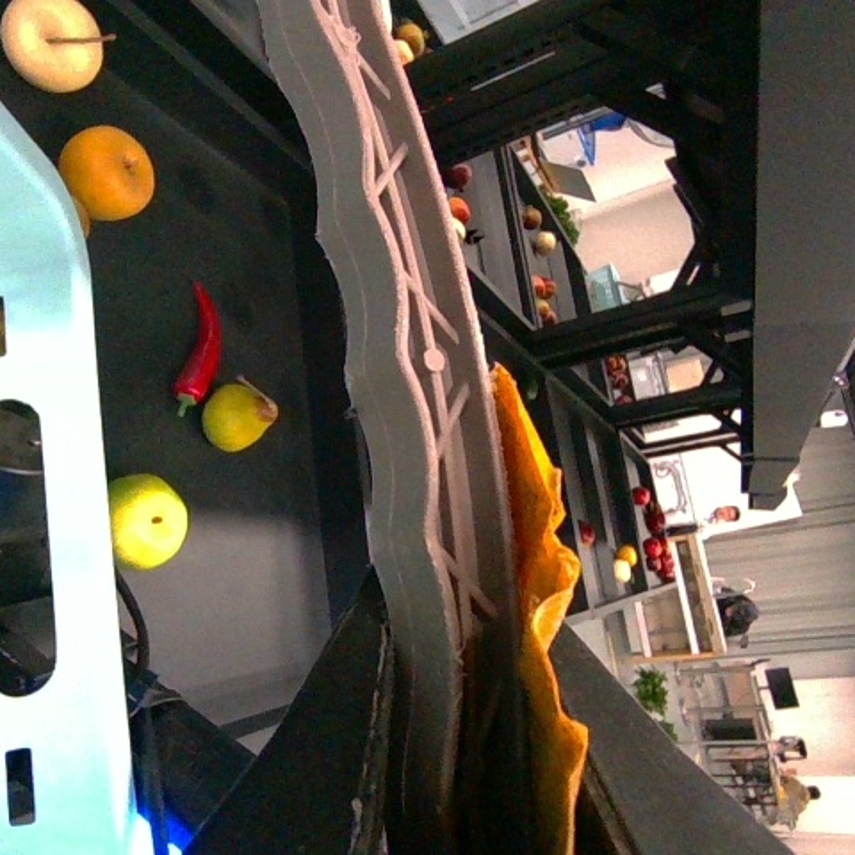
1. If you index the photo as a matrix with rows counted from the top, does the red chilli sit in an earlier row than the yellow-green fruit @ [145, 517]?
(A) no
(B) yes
B
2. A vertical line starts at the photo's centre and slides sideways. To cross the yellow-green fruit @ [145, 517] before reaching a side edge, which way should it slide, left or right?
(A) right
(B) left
B
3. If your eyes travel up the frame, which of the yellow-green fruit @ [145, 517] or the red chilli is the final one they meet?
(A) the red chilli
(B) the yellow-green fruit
A
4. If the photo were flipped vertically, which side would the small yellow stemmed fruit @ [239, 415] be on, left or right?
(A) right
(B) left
B
